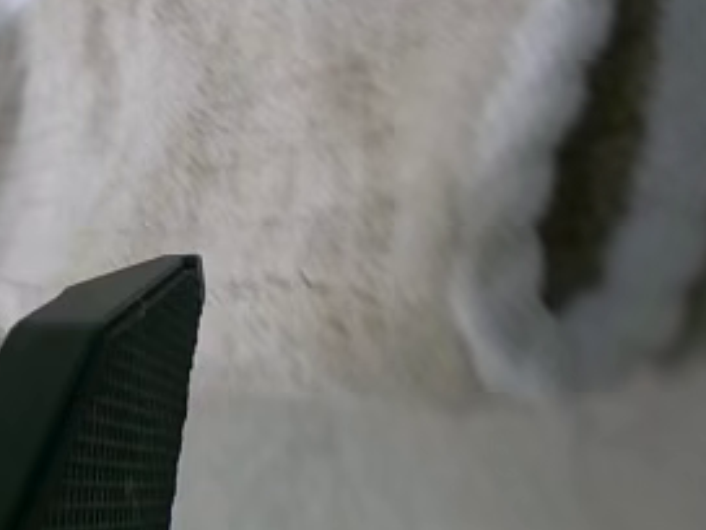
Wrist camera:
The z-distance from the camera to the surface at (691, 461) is 0.104 m.
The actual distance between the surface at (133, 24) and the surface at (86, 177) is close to 0.037 m.
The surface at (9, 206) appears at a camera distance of 0.287 m.
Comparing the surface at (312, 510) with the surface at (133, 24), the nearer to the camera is the surface at (312, 510).
